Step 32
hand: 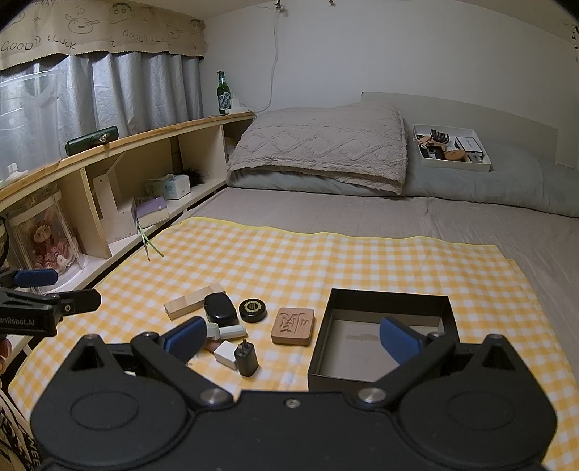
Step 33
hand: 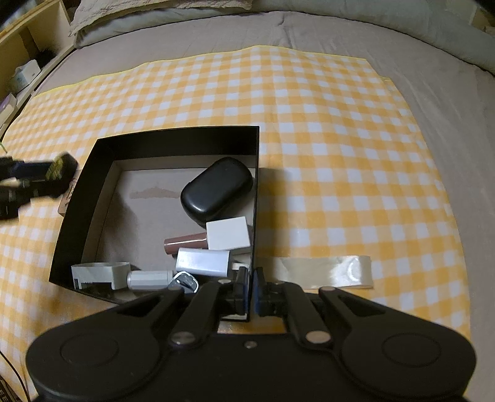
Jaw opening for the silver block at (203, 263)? about 2.2cm
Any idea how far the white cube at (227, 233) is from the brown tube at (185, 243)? about 4.4cm
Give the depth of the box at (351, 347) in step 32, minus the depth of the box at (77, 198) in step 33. 20.4cm
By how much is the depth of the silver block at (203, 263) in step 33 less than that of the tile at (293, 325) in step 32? 24.9cm
